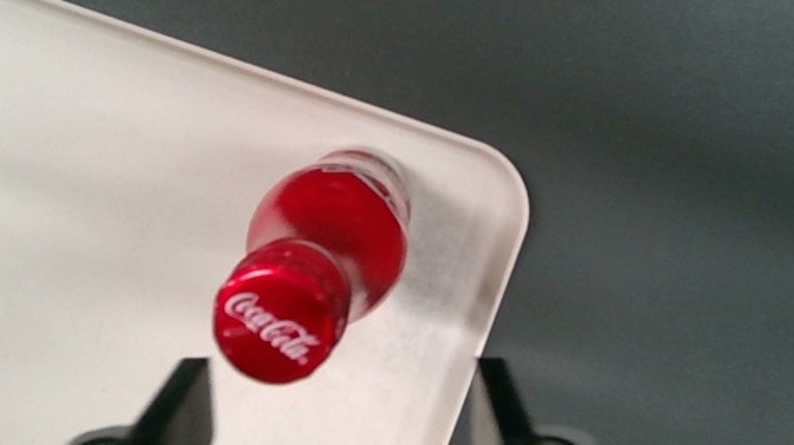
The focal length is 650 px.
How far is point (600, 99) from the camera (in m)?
0.313
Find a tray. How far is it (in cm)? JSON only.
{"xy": [52, 168], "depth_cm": 32.1}
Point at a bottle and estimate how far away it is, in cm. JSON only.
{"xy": [327, 231], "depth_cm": 20.8}
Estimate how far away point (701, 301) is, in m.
0.318
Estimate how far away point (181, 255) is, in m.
0.321
